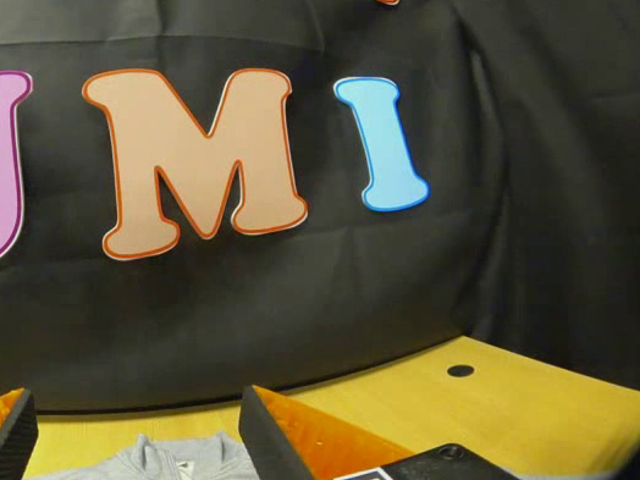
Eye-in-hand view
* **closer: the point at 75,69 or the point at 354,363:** point at 75,69
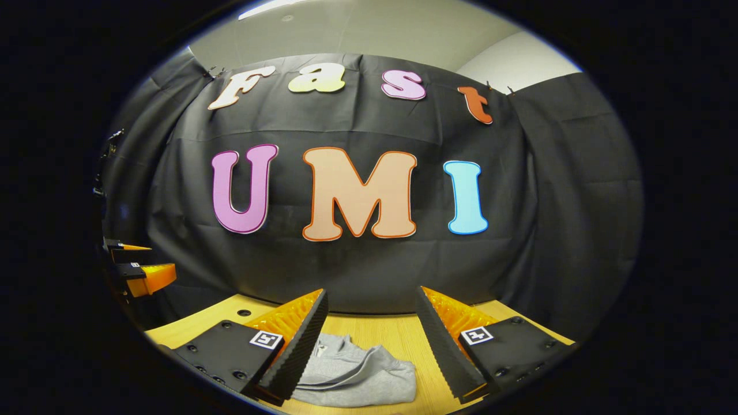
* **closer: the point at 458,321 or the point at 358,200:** point at 458,321
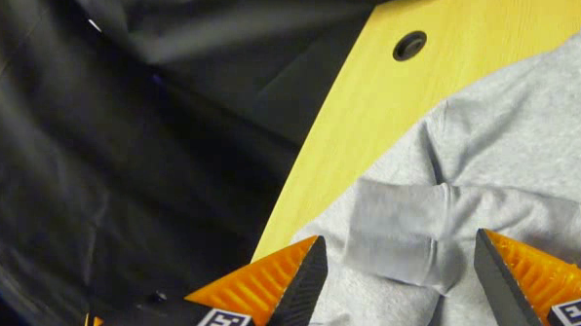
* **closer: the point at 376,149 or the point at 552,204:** point at 552,204
